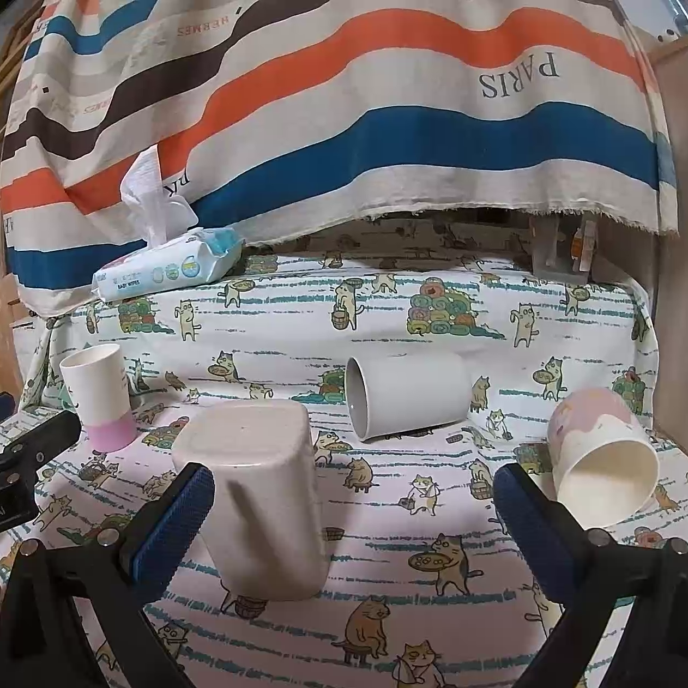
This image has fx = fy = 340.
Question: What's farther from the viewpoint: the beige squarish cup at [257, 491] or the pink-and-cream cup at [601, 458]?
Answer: pink-and-cream cup

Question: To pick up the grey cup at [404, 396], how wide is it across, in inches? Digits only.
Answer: 2.9

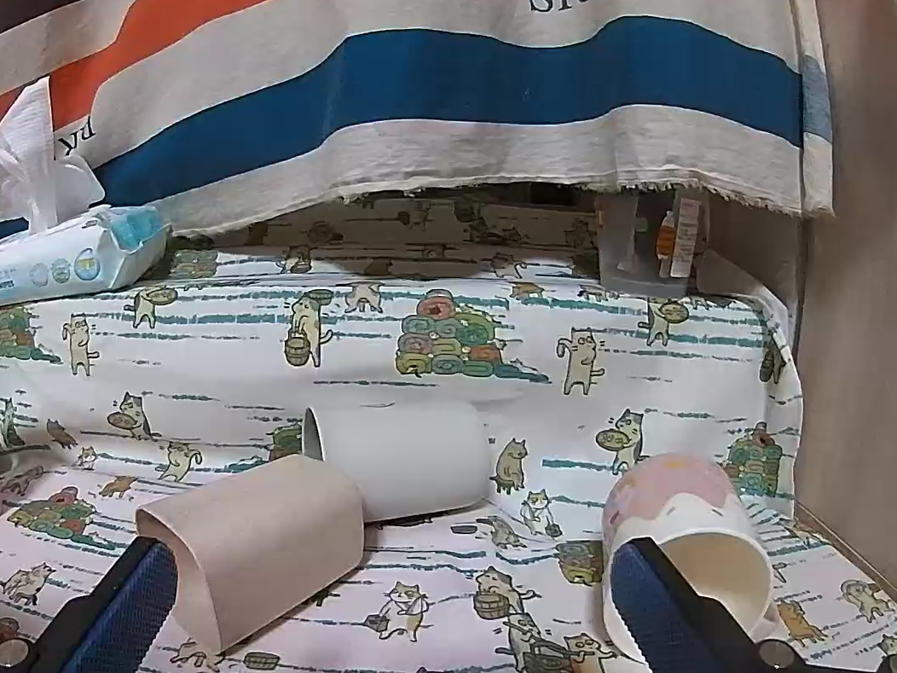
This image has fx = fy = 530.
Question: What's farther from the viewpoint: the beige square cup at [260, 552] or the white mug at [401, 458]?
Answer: white mug

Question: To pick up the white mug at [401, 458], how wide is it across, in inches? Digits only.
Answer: 2.9

